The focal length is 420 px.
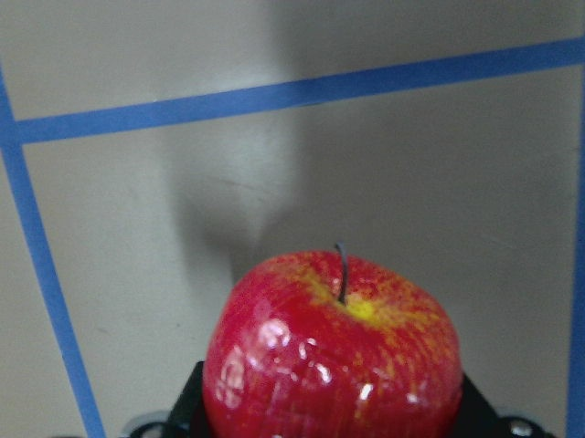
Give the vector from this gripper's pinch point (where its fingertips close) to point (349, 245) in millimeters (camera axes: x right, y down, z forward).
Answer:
(11, -46, 24)

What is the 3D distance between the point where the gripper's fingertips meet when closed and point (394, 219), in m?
0.068

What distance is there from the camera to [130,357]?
20.3cm

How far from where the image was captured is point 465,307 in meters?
0.190

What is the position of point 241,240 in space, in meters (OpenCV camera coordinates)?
(-0.024, 0.010, 0.186)

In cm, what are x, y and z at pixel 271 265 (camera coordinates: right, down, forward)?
(-0.9, 1.7, 14.8)

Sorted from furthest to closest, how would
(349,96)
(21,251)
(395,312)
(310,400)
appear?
(21,251), (349,96), (395,312), (310,400)

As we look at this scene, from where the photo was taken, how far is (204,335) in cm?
19.8

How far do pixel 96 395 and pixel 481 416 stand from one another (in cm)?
18.0

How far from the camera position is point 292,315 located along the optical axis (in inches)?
4.91

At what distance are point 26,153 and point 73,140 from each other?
0.071 feet

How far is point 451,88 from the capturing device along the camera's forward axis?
16.5cm

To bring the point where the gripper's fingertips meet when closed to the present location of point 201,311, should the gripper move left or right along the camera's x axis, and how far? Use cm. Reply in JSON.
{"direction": "left", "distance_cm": 5.6}

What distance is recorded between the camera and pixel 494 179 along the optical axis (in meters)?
0.175

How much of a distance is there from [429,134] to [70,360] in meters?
0.195

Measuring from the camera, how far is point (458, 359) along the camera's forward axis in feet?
0.452

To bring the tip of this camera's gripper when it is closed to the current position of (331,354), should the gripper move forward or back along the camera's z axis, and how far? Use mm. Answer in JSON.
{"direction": "back", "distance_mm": 43}

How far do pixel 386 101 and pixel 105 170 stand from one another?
120 millimetres

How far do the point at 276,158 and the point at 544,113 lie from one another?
10.8cm

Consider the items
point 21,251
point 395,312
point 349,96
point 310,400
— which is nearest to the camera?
point 310,400

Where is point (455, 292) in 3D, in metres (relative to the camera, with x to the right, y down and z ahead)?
(0.071, 0.033, 0.189)

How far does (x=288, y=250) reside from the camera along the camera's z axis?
0.611 ft

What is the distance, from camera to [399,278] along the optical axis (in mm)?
156

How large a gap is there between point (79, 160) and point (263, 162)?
0.255 ft

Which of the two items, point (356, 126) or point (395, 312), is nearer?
point (395, 312)

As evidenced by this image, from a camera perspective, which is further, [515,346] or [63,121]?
[515,346]

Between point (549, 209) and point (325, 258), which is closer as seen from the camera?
point (325, 258)
